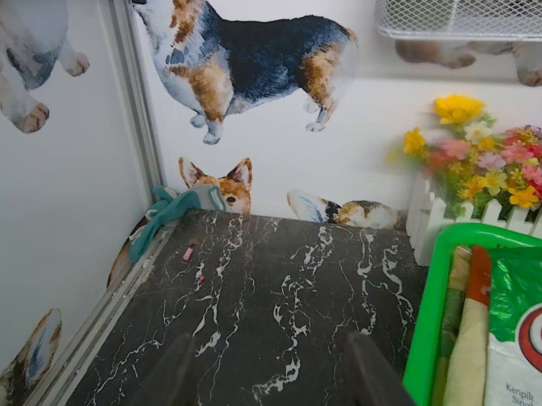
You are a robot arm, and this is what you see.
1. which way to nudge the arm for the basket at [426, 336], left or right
It's right for the basket at [426, 336].
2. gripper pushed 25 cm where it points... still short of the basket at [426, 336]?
no
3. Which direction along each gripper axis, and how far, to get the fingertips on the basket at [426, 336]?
It's 14.9 cm right, 21.1 cm down and 16.4 cm forward in the gripper's frame.
